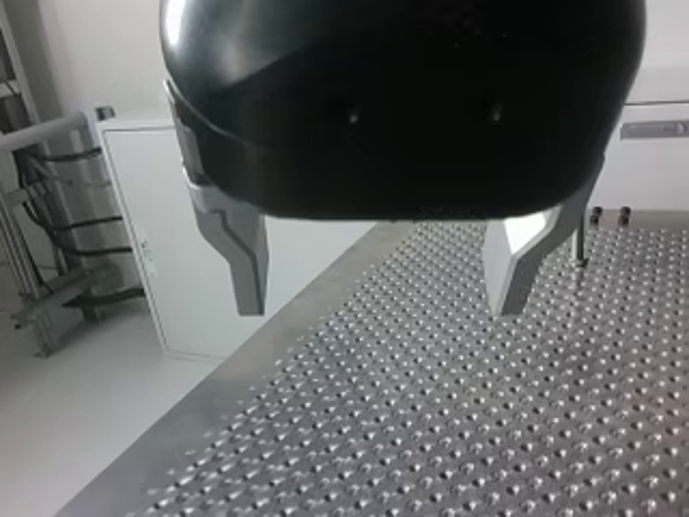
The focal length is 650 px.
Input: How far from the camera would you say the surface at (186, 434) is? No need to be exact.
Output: It's roughly 47 centimetres from the lens.
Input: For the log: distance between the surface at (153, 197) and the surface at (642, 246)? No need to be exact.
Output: Just about 133 centimetres.
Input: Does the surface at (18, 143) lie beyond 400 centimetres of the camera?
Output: no
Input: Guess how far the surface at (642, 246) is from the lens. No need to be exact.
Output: About 67 centimetres.
